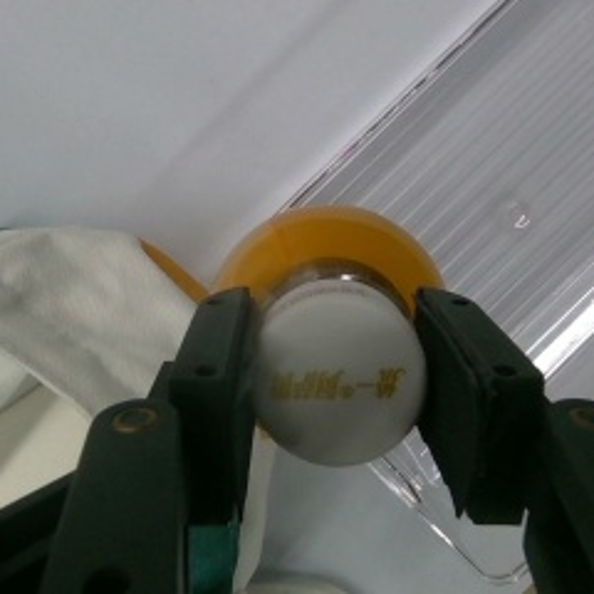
> To pick up the white cap, how wide is it across? A rough figure will do.
approximately 3 centimetres
